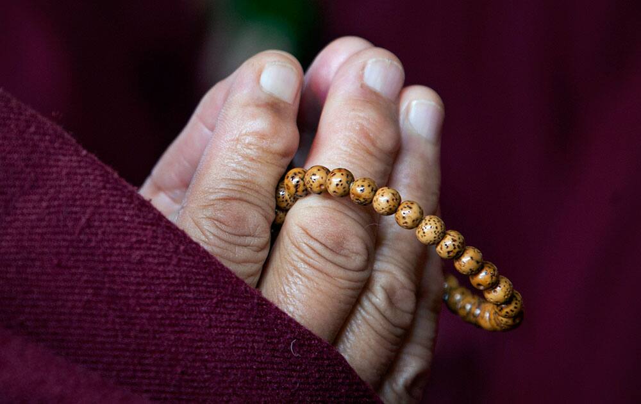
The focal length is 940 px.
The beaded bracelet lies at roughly 215 millimeters from the camera.
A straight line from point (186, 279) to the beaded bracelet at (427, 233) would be 59 millimeters long.
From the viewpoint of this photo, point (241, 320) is 192 millimeters away.
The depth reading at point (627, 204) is 300 millimeters.
